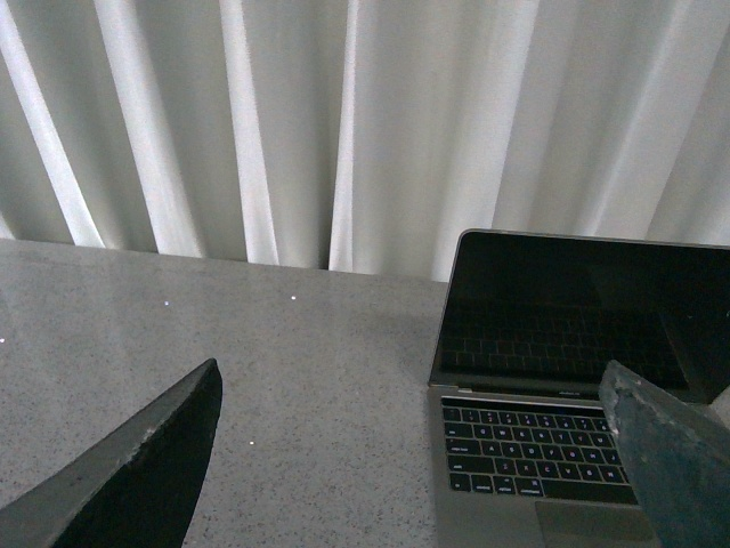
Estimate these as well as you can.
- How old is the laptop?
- Can't tell from the photo.
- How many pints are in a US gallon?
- There are 8 US pints in a US gallon.
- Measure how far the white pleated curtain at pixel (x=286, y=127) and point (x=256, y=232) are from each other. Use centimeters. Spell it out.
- sixteen centimetres
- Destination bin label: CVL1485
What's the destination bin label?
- The destination bin label is CVL1485.
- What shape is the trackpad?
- The trackpad is a rectangle, partly hidden on its right side.
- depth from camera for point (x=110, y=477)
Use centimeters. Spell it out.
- six centimetres
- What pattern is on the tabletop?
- The grey tabletop is speckled with small dark and light flecks.
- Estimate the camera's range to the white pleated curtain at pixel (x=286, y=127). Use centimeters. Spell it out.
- fifty-seven centimetres
